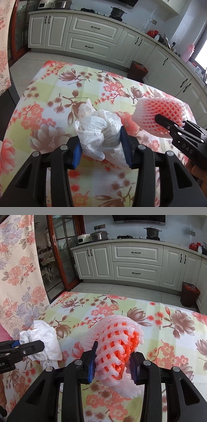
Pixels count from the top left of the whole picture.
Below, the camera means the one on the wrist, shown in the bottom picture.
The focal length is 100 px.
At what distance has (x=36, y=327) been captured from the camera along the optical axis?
0.154m

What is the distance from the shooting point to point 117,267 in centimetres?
138.6

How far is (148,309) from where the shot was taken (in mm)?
235

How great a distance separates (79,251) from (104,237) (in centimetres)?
48.1

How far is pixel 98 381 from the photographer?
14.0 centimetres

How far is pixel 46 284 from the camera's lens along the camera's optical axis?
7.936ft

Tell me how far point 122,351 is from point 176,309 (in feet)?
0.761

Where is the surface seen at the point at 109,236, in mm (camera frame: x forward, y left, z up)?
(1384, -67, 1544)

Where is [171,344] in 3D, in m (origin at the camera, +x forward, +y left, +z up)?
(0.156, -0.136, -0.053)

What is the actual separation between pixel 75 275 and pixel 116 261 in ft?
3.568

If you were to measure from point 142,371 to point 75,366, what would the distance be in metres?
0.055

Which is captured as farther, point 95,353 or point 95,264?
point 95,264

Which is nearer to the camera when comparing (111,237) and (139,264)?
(139,264)

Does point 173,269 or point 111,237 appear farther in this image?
point 111,237

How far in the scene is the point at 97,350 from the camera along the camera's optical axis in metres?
0.099

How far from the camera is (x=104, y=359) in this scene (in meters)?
0.085

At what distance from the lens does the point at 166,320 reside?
20.0cm

